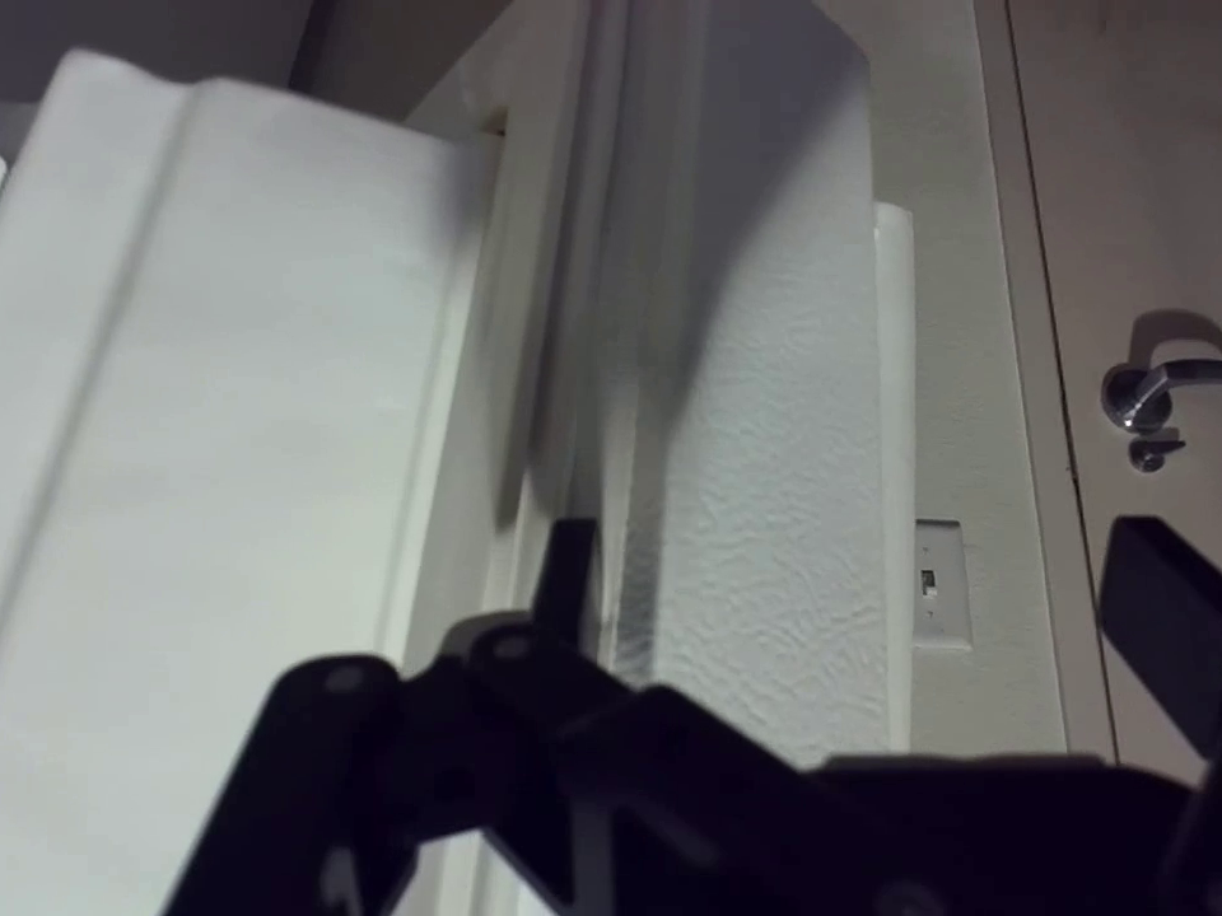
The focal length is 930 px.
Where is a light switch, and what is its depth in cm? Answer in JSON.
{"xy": [941, 631], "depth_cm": 84.0}
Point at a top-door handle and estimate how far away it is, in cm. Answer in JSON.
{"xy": [1133, 386], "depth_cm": 97.2}
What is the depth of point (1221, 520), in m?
0.939
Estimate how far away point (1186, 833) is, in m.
0.077
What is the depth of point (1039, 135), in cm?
113.5
